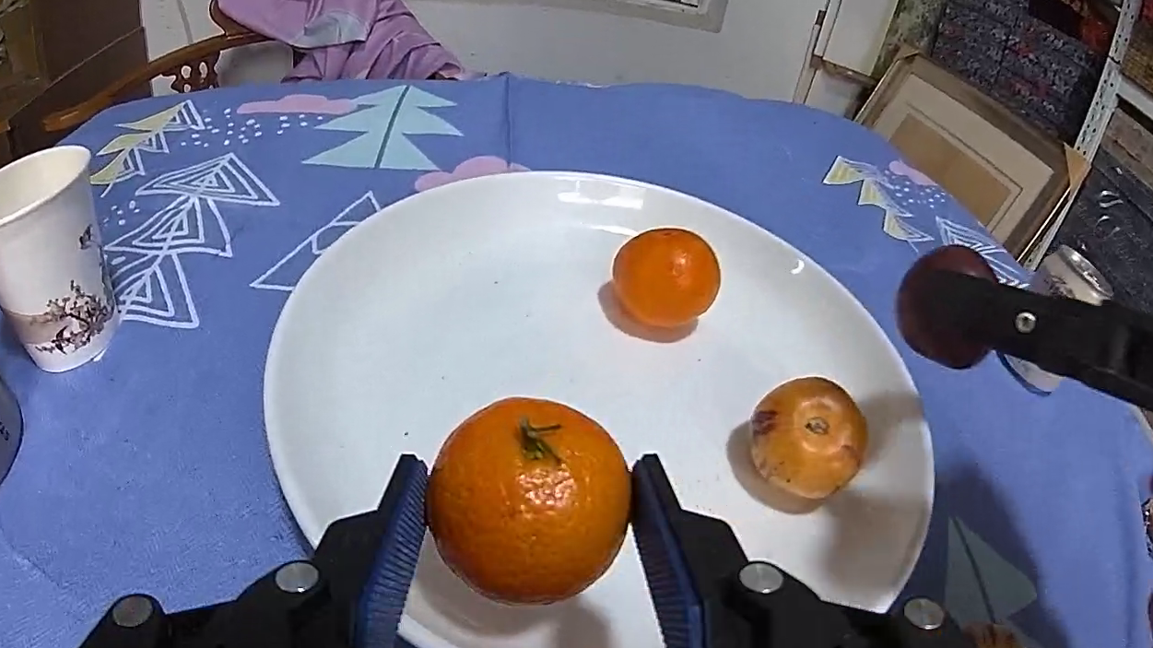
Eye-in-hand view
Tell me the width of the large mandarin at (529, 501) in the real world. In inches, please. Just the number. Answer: 1.6
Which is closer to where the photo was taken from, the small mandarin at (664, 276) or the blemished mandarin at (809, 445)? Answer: blemished mandarin
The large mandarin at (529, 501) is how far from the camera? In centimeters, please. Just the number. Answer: 10.1
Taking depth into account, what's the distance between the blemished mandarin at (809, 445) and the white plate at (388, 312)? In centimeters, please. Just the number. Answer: 17.0
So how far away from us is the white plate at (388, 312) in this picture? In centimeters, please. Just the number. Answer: 23.1
